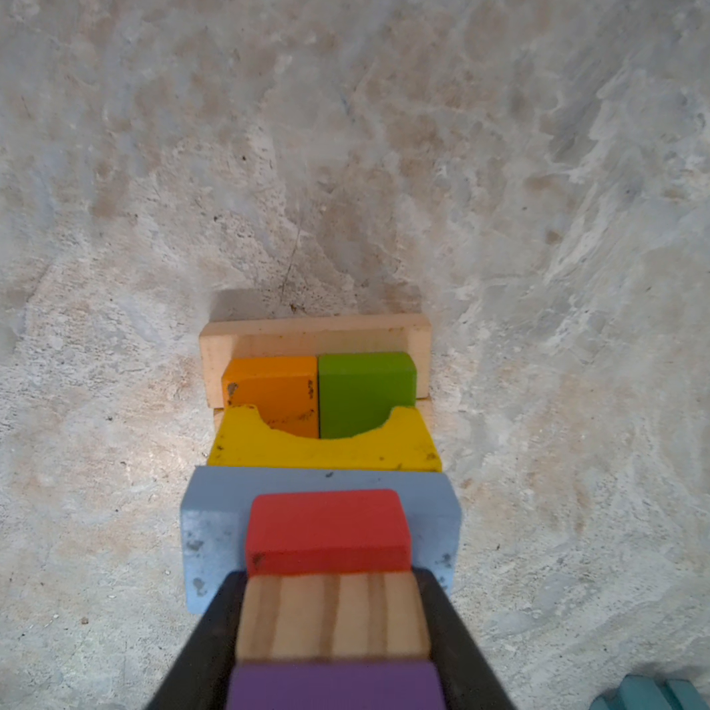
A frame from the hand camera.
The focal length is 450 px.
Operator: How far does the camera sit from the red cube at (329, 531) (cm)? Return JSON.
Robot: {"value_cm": 8.2}
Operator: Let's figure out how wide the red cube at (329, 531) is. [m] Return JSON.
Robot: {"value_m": 0.015}
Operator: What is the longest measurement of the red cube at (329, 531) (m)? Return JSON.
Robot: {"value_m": 0.030}
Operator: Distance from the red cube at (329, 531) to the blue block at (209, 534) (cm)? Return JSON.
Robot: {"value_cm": 2.9}
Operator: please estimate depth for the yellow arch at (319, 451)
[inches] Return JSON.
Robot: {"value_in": 4.5}
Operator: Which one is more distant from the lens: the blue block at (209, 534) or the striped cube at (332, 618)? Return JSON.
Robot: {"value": "blue block"}
